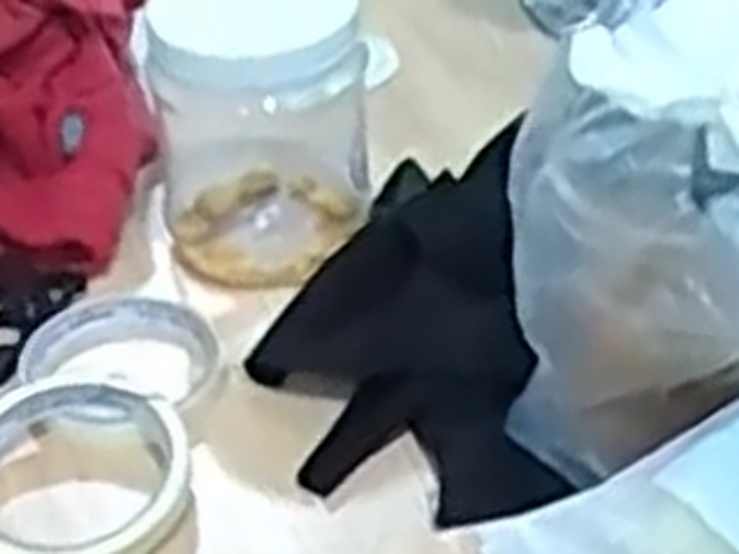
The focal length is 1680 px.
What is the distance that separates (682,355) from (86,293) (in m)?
0.294

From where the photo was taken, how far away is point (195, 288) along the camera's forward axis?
771 millimetres

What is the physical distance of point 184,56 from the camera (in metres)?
0.699

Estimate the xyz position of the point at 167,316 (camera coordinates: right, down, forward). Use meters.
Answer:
(-0.089, 0.017, 0.738)

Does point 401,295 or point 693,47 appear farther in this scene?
point 401,295

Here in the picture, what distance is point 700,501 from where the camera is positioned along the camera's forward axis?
21.79 inches

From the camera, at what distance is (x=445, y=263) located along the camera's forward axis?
714 mm

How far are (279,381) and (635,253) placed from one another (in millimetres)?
202

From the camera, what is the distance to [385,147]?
0.853 metres

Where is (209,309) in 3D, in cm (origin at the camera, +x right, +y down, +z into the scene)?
(-7.2, 1.5, 75.8)

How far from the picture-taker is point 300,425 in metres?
0.692

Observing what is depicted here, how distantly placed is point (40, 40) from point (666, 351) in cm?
35.4

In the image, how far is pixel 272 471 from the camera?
26.49 inches

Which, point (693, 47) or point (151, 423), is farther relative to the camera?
point (151, 423)

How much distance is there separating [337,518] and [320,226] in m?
0.181

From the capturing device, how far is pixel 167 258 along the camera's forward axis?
795 mm

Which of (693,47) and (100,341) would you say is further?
(100,341)

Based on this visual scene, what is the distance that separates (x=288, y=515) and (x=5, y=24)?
27.4cm

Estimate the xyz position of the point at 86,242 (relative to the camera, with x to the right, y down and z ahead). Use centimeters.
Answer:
(-12.9, -1.6, 76.2)

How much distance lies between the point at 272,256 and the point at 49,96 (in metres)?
0.129

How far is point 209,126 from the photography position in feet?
2.701
